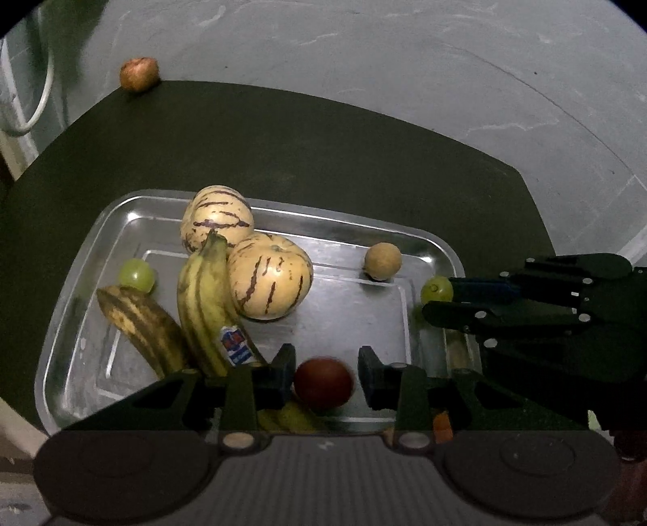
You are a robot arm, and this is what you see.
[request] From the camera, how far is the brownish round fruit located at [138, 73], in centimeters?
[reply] Depth: 28.7 cm.
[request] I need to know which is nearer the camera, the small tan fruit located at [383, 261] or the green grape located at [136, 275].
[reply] Looks like the green grape.
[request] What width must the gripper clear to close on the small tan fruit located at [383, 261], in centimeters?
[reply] 2.7 cm
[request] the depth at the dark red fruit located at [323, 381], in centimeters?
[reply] That's 13.2 cm.
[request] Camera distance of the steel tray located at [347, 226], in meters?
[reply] The steel tray located at [347, 226] sits about 0.230 m away.
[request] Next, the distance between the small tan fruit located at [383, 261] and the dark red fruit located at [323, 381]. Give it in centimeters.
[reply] They're about 10.4 cm apart.
